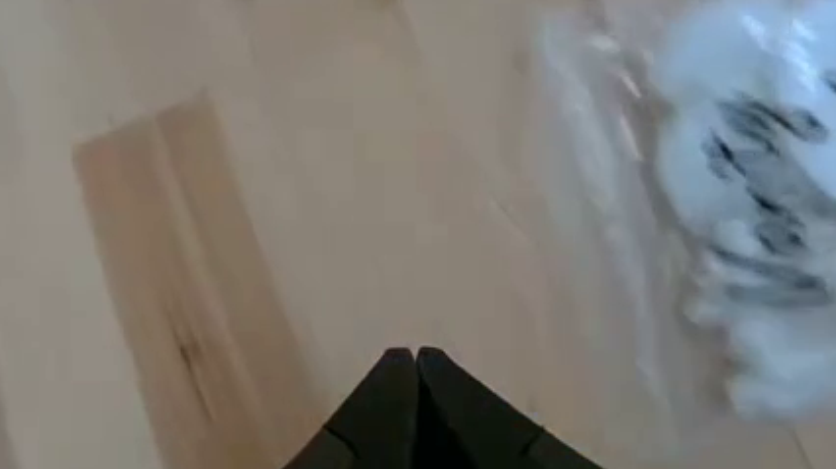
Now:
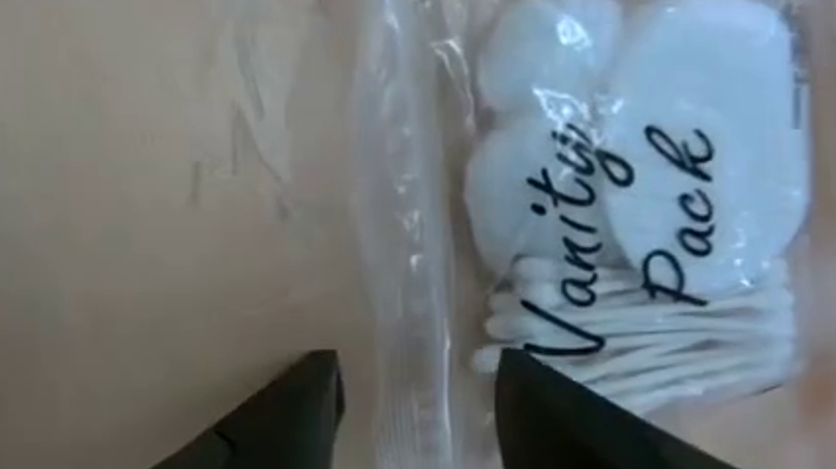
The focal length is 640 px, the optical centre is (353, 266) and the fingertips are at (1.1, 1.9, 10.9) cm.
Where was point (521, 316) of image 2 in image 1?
[726, 271]
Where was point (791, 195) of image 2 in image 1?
out of view
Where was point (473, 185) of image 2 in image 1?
[663, 165]
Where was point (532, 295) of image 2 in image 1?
[735, 251]
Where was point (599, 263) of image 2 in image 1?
[804, 213]
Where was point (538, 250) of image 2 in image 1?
[733, 211]
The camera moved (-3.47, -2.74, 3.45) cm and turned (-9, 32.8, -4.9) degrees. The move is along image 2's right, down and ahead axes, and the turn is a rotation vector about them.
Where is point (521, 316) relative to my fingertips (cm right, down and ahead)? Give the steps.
Same point in image 1: (726, 271)
Lens distortion: small
Corrected for the turn = (726, 271) rotated by (9, -32.8, 4.9) degrees = (328, 187)
Parallax in x = 328 - 521 = -193 px
Pixels from centre = 328 - 353 = -25 px
Depth = (focal length × move right - pixels from centre × move ahead) / parallax = (640 × (-3.47) - (-25) × 3.45) / (-193) = (-2220.8 - (-86.25)) / (-193) = -2134.55 / (-193) = 11.1 cm
Right of the camera = (x - centre x) × depth / focal length = (521 - 353) × 11.1 / 640 = 2.9 cm
Down from the camera = (y - centre y) × depth / focal length = (316 - 266) × 11.1 / 640 = 0.9 cm
From the fingertips = (right, down, depth) - fingertips = (2.9, 0.9, 11.1) - (1.1, 1.9, 10.9) = (1.8, -1.0, 0.2) cm
Between the fingers? yes
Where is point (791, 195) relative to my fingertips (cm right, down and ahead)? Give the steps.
Same point in image 1: out of view, so can't triangulate
Estimated depth ≈ 11.9 cm
Right of the camera = (x - centre x) × depth / focal length = (791 - 353) × 11.9 / 640 = 8.1 cm
Down from the camera = (y - centre y) × depth / focal length = (195 - 266) × 11.9 / 640 = -1.3 cm
From the fingertips = (right, down, depth) - fingertips = (8.1, -1.3, 11.9) - (1.1, 1.9, 10.9) = (7.0, -3.2, 1.0) cm
Between the fingers? no
